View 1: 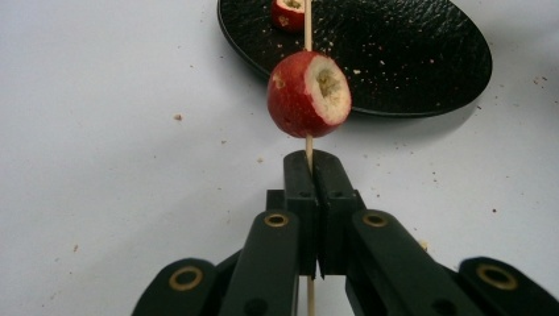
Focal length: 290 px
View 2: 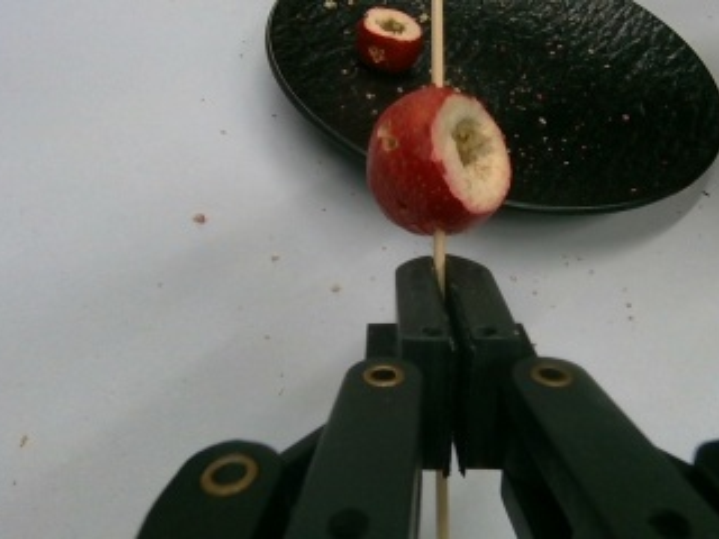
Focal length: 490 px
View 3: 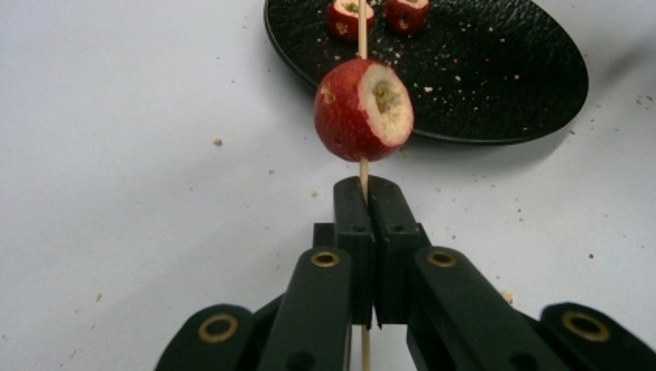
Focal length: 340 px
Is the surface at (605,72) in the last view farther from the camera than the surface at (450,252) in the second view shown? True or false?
True
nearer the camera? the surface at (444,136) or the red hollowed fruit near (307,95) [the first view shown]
The red hollowed fruit near (307,95)
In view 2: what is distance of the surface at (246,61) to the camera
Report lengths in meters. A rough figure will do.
About 0.24 meters
